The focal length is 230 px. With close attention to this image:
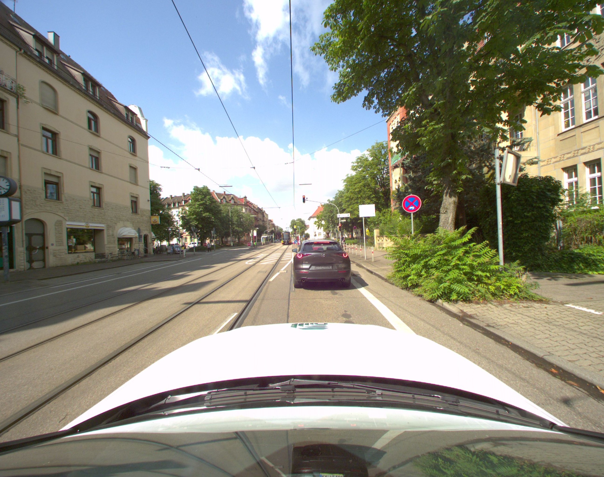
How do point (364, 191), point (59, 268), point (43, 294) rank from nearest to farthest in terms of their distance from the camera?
point (43, 294) < point (59, 268) < point (364, 191)

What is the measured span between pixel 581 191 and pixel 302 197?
2061 centimetres

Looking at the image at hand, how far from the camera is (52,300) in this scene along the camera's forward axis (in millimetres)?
7093

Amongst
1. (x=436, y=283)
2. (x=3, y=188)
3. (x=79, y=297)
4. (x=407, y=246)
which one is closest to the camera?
(x=436, y=283)

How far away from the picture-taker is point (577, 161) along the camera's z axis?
35.6 feet

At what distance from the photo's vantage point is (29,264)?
51.3ft

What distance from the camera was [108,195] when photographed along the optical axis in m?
22.7

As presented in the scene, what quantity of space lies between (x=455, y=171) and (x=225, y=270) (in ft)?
34.4

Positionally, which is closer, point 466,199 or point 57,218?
point 466,199

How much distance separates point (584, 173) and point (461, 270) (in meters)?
11.5

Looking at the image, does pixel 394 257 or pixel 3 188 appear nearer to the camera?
pixel 394 257

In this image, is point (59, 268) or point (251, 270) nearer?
point (251, 270)

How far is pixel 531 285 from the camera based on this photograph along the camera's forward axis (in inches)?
225

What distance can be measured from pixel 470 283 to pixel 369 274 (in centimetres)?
468

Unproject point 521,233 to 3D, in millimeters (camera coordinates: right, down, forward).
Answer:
(7117, -105, 7458)

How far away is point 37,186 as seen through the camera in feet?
53.3

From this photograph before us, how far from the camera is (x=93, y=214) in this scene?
2067 cm

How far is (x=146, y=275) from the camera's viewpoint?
12.2 meters

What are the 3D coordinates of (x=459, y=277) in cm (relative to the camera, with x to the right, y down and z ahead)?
(348, 90, 515)

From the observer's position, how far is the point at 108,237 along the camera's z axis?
22370 millimetres

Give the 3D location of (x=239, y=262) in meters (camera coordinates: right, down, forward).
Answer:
(-4.77, 1.79, 16.04)

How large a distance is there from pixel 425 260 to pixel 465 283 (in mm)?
1095

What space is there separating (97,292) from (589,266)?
16263mm
